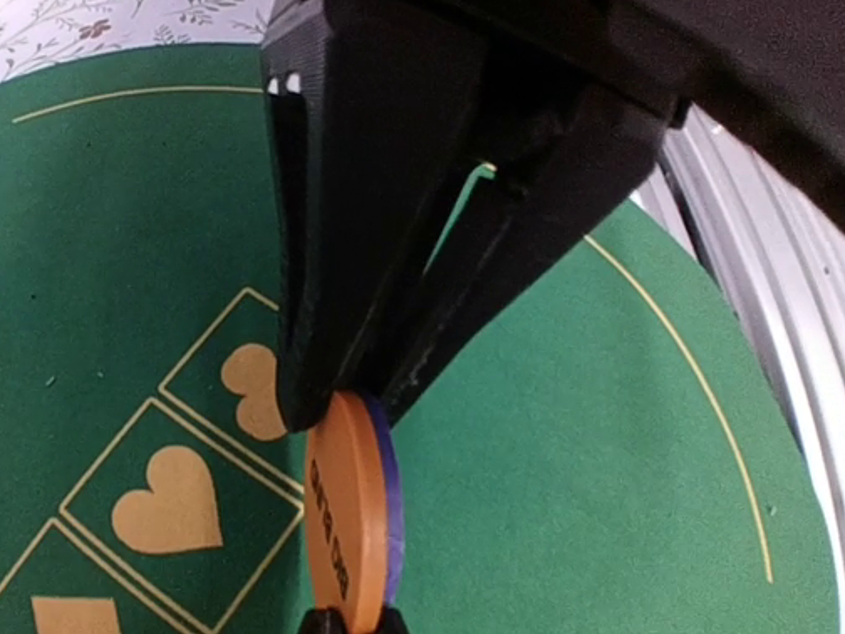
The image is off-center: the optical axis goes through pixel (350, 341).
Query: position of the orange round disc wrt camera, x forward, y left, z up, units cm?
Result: (9.3, 0.1, -2.8)
